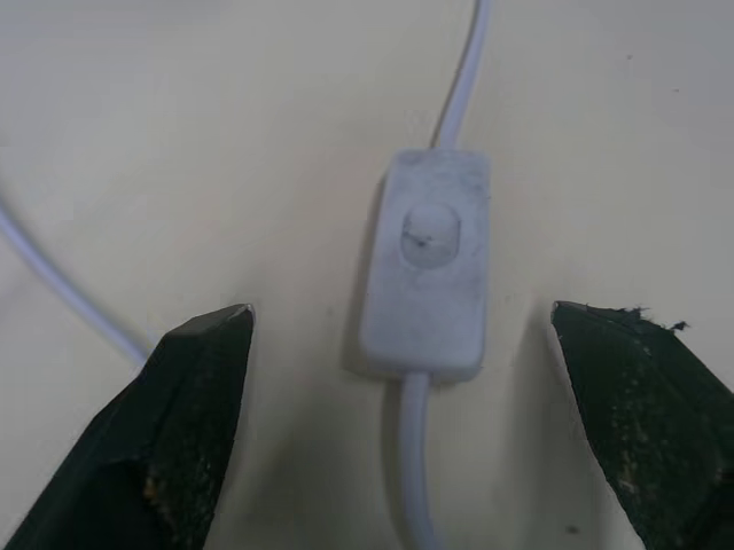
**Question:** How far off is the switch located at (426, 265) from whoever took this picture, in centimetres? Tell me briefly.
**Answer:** 9.5 cm from the camera.

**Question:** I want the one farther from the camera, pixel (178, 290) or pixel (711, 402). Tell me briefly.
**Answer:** The more distant is pixel (178, 290).

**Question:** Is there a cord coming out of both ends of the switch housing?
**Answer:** Yes, a cord runs out of both its top and bottom ends.

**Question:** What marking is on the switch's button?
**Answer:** a dark smudge

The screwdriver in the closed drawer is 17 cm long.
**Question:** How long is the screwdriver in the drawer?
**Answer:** 17 cm

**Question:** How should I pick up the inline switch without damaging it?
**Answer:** Grip the long sides of the housing gently and avoid tugging on the wire.

